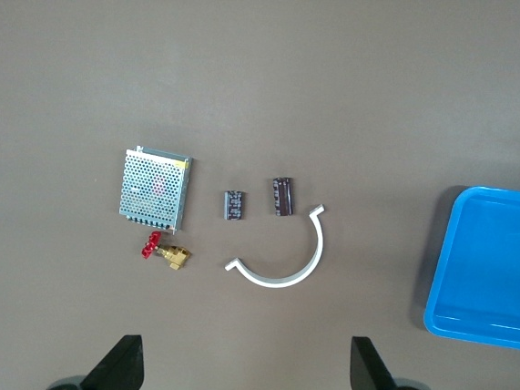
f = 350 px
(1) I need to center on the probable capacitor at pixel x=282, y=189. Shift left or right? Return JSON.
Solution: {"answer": "right"}
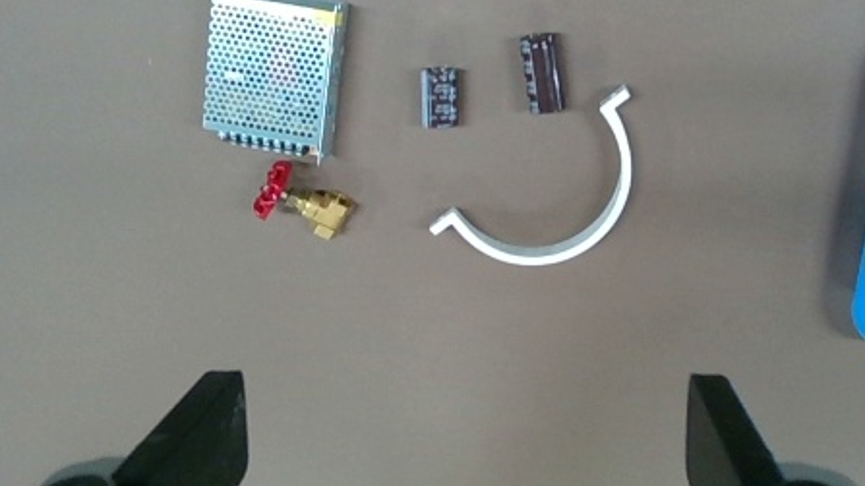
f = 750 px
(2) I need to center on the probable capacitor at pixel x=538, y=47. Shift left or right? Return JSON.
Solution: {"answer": "right"}
